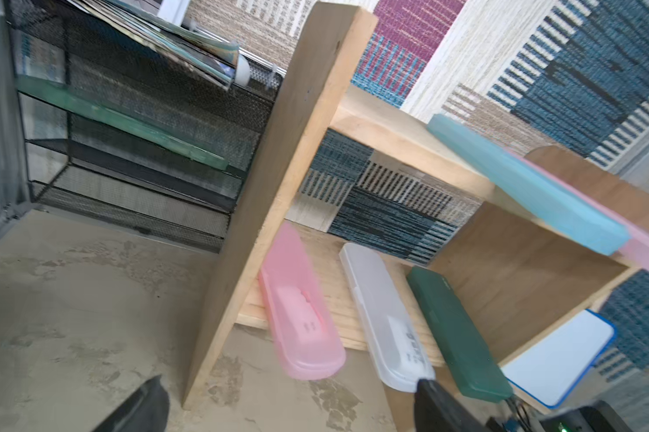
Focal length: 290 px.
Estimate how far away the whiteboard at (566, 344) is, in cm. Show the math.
Physical size ≈ 20.5 cm
Edge pixels: (526, 391), (594, 312)
Size in pixels = √((594 − 526)² + (391 − 312)²) = 104 px
Depth = focal length × physical size / size in pixels = 290 × 20.5 / 104 = 57.2 cm
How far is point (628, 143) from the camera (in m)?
0.650
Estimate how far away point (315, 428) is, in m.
0.473
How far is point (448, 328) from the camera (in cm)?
41.2
